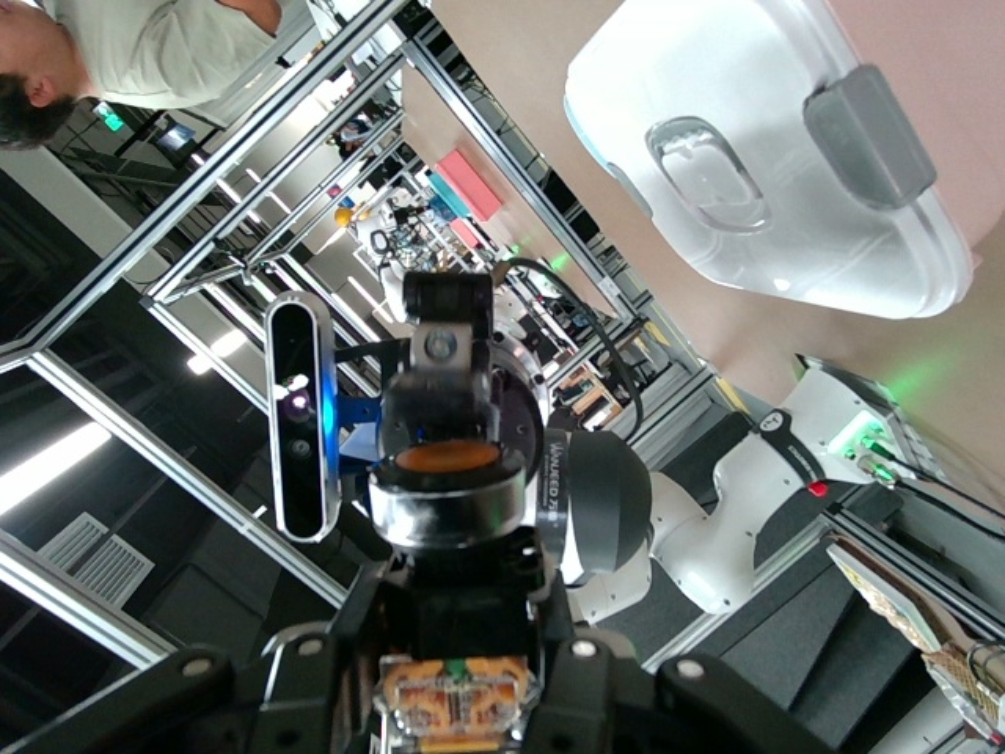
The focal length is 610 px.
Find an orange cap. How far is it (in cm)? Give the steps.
Location: (460, 461)
Opposite edges: (396, 463), (499, 450)
Size in pixels = sqrt((499 - 396)**2 + (463 - 450)**2) = 104 px
True size ~ 2.4 cm
Distance from the camera = focal length * true size / size in pixels = 610 * 2.4 / 104 = 14.1 cm
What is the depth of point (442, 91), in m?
2.059
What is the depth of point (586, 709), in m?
0.095
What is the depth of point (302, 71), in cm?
126.4
